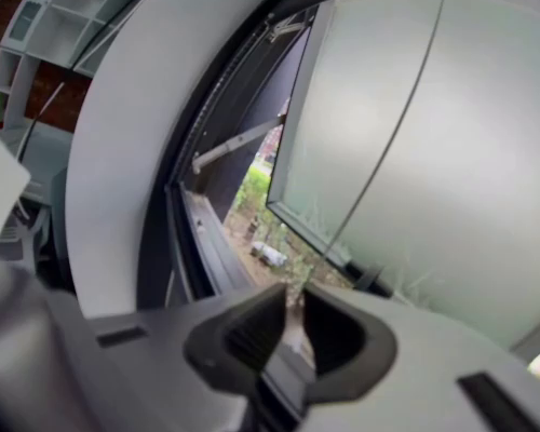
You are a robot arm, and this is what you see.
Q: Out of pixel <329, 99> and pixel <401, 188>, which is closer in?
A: That would be pixel <401, 188>.
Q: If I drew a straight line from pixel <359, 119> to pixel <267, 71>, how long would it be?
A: Roughly 11.5 inches in a straight line.
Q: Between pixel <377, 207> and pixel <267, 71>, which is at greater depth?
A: Pixel <267, 71> is the farther one.
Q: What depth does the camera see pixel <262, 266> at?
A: The camera is 73.8 inches from pixel <262, 266>.
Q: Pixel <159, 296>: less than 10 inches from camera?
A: No.
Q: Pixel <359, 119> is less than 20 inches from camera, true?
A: Yes.
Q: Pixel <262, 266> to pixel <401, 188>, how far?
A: Best guess: 69.9 inches.
